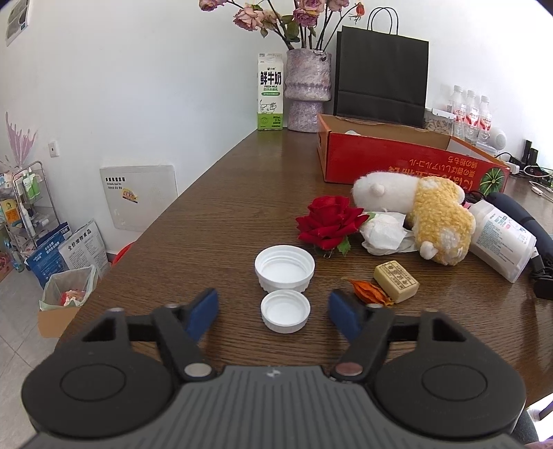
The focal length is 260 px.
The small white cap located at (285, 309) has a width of 3 cm.
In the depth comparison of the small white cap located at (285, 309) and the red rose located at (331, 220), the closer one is the small white cap.
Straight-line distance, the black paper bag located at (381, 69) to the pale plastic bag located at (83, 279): 124 cm.
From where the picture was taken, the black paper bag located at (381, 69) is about 57 cm away.
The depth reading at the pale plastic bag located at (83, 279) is 79 cm.
